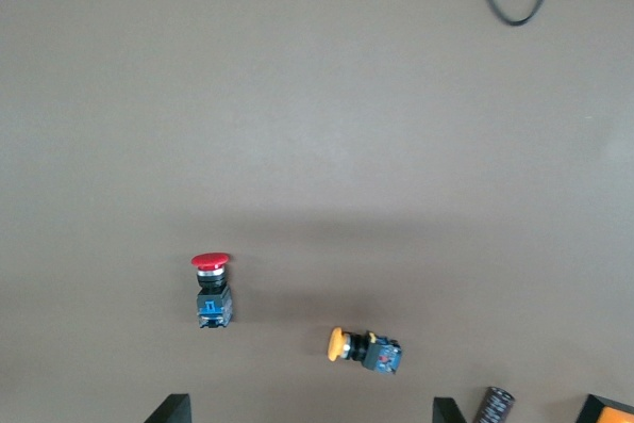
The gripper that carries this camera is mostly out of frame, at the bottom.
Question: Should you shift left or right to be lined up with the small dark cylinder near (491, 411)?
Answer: right

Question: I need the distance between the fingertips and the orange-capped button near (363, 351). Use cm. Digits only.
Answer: 31.4

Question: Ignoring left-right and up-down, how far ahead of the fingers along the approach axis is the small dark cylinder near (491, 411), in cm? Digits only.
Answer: 31.7

